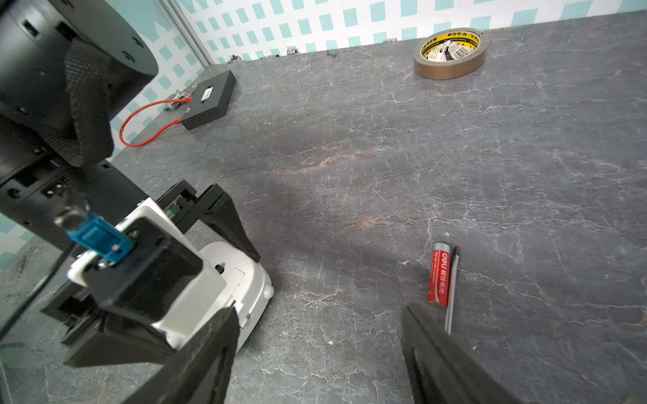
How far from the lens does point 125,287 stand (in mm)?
94

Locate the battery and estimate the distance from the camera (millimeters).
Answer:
(439,275), 189 millimeters

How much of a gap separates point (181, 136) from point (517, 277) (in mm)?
617

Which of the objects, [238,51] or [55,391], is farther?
[238,51]

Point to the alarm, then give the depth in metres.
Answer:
(242, 279), 0.218 metres

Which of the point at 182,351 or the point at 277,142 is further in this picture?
the point at 277,142

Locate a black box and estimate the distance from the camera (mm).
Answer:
(206, 102), 521 mm

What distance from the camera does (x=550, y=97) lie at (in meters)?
0.26

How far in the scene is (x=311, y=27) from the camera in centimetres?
55.0

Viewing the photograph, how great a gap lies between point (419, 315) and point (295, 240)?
194mm

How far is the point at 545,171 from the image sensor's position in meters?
0.22

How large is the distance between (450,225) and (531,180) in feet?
0.29

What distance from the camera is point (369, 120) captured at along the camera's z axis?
0.34 meters

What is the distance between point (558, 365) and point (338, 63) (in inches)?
19.82

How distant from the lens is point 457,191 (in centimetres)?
23.7

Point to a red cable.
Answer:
(160, 133)

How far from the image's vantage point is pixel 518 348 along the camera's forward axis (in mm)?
159

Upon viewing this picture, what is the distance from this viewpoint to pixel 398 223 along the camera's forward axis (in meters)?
0.24

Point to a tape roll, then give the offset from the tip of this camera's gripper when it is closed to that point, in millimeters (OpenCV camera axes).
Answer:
(450, 52), offset (203, -257, 255)

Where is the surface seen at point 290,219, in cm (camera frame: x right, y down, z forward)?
(-3.6, 2.8, 28.8)

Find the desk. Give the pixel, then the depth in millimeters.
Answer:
(385,157), 294 millimeters

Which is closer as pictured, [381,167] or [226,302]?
[226,302]

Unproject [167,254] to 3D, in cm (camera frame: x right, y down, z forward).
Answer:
(-6.8, 2.5, 10.2)
